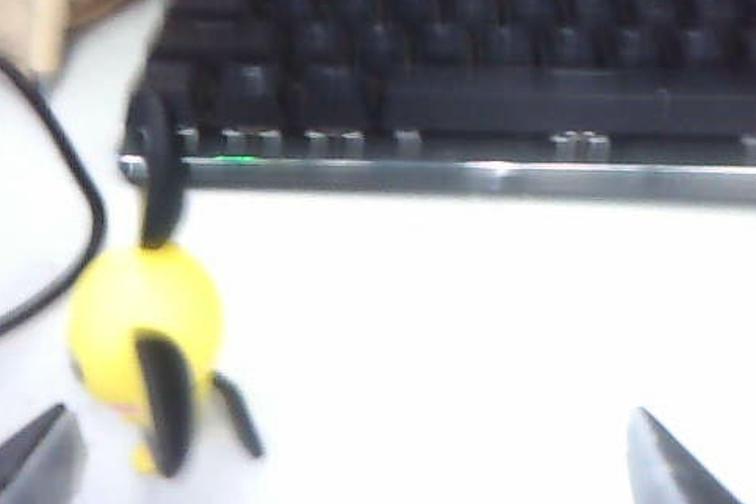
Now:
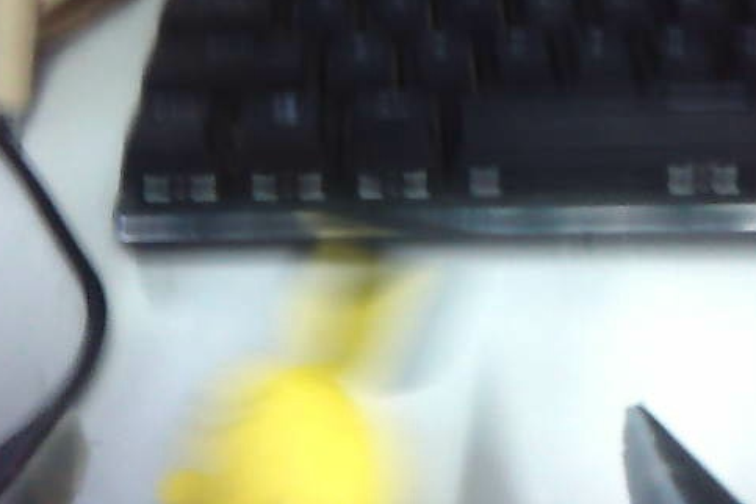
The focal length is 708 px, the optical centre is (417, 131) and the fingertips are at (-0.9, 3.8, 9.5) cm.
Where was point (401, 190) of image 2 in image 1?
[343, 147]
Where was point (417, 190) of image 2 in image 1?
[355, 148]
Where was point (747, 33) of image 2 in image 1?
[627, 34]
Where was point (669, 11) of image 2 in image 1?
[569, 15]
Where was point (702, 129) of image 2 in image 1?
[577, 104]
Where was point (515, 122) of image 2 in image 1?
[428, 92]
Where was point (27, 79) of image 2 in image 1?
[58, 54]
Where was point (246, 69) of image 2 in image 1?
[227, 48]
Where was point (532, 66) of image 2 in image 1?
[452, 53]
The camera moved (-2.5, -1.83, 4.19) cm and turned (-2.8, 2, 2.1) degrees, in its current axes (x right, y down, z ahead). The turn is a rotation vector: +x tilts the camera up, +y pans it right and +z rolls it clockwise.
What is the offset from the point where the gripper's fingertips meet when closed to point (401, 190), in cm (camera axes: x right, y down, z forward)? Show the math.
Same point in image 1: (343, 147)
Lens distortion: small
Corrected for the turn = (343, 147) rotated by (2.8, -2, -2.1) degrees = (318, 116)
Shift in x = 318 - 401 = -83 px
Pixels from centre = 318 - 417 = -99 px
Depth = (focal length * move right - pixels from centre * move ahead) / shift = (708 * (-2.5) - (-99) * 4.19) / (-83) = (-1770 - (-414.81)) / (-83) = -1355.19 / (-83) = 16.3 cm
Right of the camera = (x - centre x) * depth / focal length = (401 - 417) * 16.3 / 708 = -0.4 cm
Down from the camera = (y - centre y) * depth / focal length = (190 - 131) * 16.3 / 708 = 1.4 cm
Offset = (right, down, depth) - fingertips = (-0.4, 1.4, 16.3) - (-0.9, 3.8, 9.5) = (0.5, -2.4, 6.8) cm
Is that point where the fingertips would close? no
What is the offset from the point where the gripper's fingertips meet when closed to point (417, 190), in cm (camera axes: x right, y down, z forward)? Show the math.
Same point in image 1: (355, 148)
Lens distortion: small
Corrected for the turn = (355, 148) rotated by (2.8, -2, -2.1) degrees = (330, 116)
Shift in x = 330 - 417 = -87 px
Pixels from centre = 330 - 417 = -87 px
Depth = (focal length * move right - pixels from centre * move ahead) / shift = (708 * (-2.5) - (-87) * 4.19) / (-87) = (-1770 - (-364.53)) / (-87) = -1405.47 / (-87) = 16.2 cm
Right of the camera = (x - centre x) * depth / focal length = (417 - 417) * 16.2 / 708 = 0.0 cm
Down from the camera = (y - centre y) * depth / focal length = (190 - 131) * 16.2 / 708 = 1.3 cm
Offset = (right, down, depth) - fingertips = (0.0, 1.3, 16.2) - (-0.9, 3.8, 9.5) = (0.9, -2.5, 6.7) cm
Is that point where the fingertips would close? no
